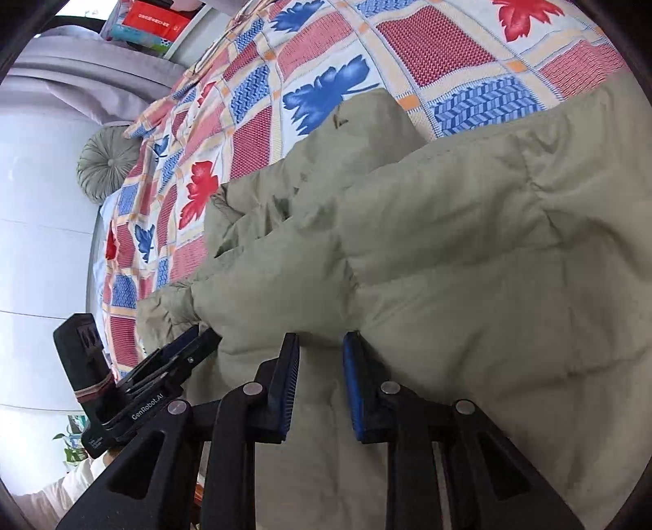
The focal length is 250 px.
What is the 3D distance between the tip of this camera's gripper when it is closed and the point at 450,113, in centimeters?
19.4

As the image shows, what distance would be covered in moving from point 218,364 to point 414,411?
169 mm

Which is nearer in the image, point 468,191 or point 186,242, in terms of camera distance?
point 468,191

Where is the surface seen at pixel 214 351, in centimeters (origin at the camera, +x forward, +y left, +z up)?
(19.2, 8.9, -6.1)

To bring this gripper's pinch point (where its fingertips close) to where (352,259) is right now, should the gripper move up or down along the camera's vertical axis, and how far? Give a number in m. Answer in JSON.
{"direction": "up", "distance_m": 0.045}

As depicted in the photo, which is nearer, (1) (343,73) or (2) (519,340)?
(2) (519,340)

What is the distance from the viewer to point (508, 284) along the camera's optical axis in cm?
8.2

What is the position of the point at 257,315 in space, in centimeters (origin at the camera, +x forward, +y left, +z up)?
(14.5, 3.7, -2.2)

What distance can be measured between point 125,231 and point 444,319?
793 mm

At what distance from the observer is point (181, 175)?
0.44 meters

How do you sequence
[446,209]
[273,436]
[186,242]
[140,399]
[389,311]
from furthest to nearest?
[186,242] → [140,399] → [389,311] → [446,209] → [273,436]

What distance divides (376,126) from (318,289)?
0.322 ft

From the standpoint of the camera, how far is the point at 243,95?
35.2 cm

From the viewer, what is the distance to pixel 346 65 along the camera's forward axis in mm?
221

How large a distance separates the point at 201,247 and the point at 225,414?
13.52 inches

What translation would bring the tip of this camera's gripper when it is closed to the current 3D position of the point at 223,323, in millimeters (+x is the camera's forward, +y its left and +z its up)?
(44, 72, 4)

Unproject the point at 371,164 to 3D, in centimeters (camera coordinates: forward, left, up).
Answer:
(12.0, -2.7, 6.0)

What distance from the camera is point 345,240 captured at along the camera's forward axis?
11.0 centimetres

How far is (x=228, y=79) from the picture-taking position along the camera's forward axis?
354 mm

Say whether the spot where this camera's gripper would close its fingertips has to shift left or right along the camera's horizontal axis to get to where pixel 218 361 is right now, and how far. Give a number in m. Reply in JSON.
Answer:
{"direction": "left", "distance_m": 0.085}

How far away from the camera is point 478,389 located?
8.4 cm

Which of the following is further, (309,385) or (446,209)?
(309,385)

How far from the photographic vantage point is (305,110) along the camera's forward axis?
252mm

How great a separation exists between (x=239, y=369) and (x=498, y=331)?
0.537ft

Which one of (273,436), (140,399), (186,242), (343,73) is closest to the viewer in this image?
(273,436)

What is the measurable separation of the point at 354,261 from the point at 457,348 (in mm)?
60

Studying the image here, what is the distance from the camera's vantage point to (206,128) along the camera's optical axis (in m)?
0.40
